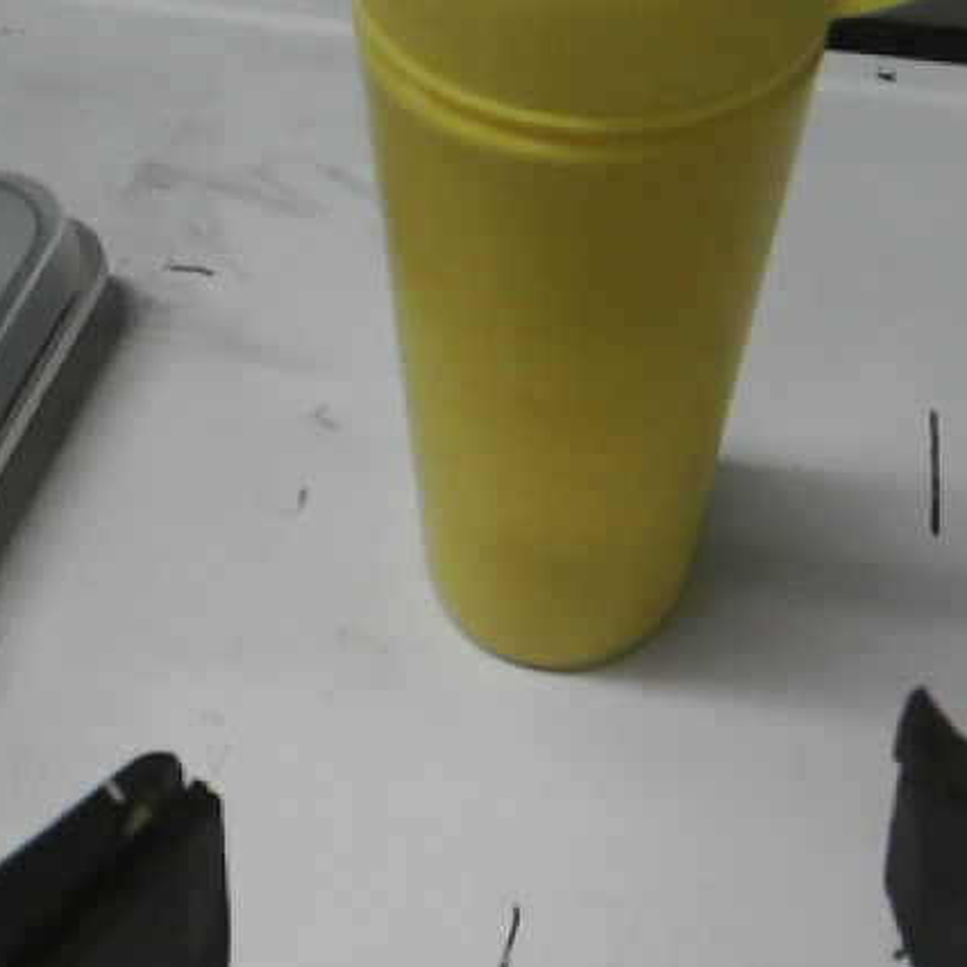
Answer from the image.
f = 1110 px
[INFO] end effector lateral offset to the cup: right: 0.4 centimetres
[INFO] gripper-frame up/down to the cup: up: 6.4 centimetres
[INFO] the cup forward distance from tips along the gripper's pointing direction: 4.5 centimetres
